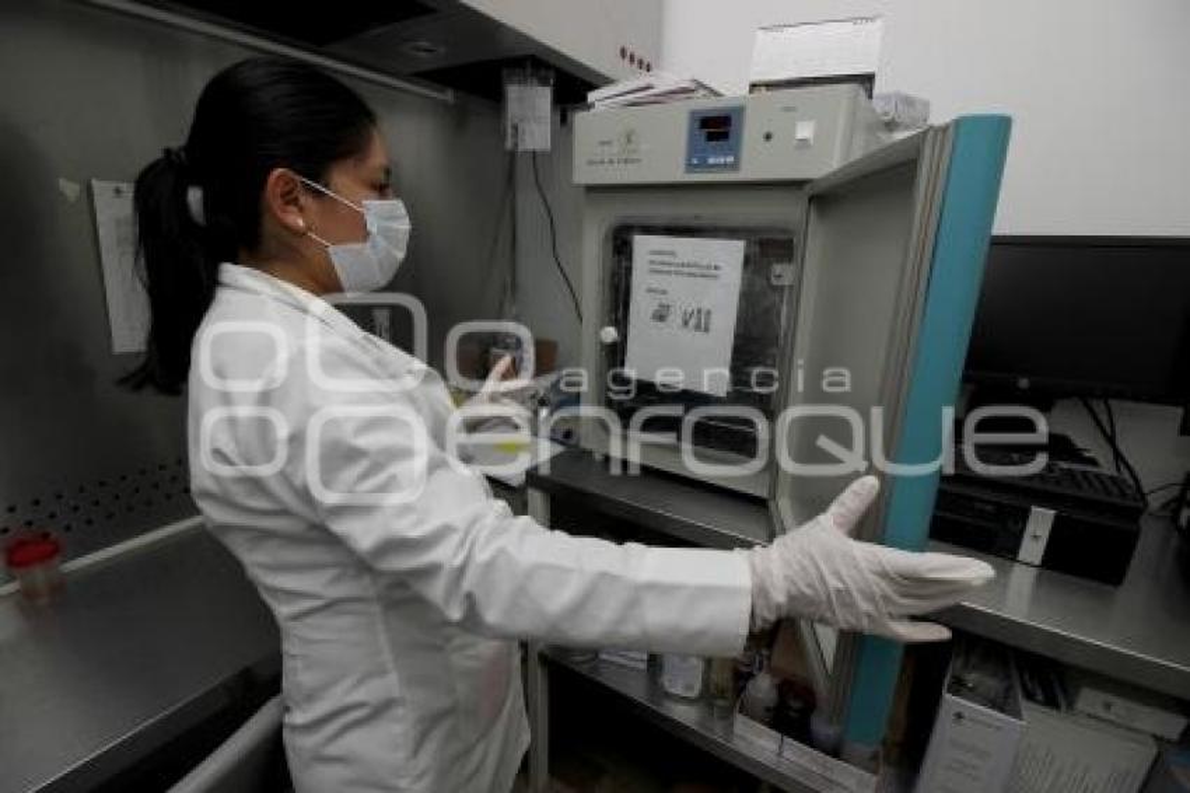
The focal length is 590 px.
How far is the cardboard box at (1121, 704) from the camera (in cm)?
81.4
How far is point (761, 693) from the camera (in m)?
1.161
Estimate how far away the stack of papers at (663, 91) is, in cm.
100.2
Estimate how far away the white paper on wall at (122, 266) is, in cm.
102.6
